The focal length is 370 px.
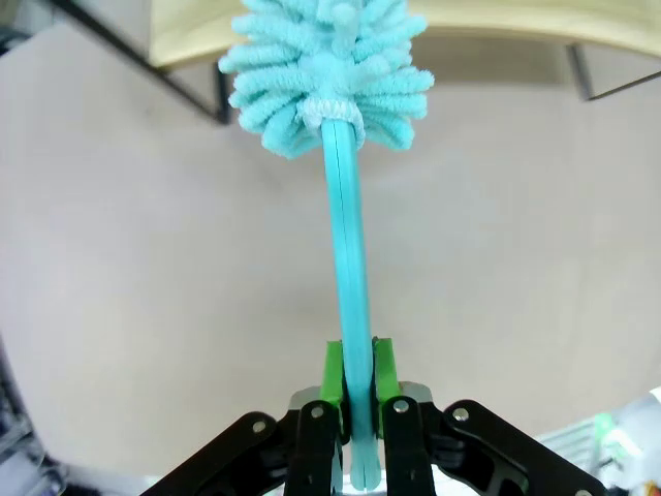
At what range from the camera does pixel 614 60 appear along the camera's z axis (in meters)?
0.333

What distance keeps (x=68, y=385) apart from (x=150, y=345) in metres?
0.156

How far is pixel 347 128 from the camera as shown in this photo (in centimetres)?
11.2

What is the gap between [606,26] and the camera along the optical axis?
17.2 centimetres

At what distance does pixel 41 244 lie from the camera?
348 mm

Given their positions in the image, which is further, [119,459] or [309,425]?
[119,459]

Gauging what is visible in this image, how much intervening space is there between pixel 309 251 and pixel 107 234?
0.220 m

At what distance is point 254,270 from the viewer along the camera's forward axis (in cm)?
35.6

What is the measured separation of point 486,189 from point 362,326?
0.285m

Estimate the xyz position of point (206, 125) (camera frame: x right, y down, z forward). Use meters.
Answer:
(-0.130, -0.135, 0.336)

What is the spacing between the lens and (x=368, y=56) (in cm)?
11.3

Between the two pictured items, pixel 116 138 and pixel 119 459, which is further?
pixel 119 459

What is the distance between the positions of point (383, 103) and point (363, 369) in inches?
3.59

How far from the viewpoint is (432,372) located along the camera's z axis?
373 mm

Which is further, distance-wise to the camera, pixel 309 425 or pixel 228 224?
pixel 228 224

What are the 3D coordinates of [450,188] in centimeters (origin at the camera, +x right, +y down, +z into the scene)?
(11.0, -7.3, 34.9)

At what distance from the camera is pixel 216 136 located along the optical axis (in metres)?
0.337
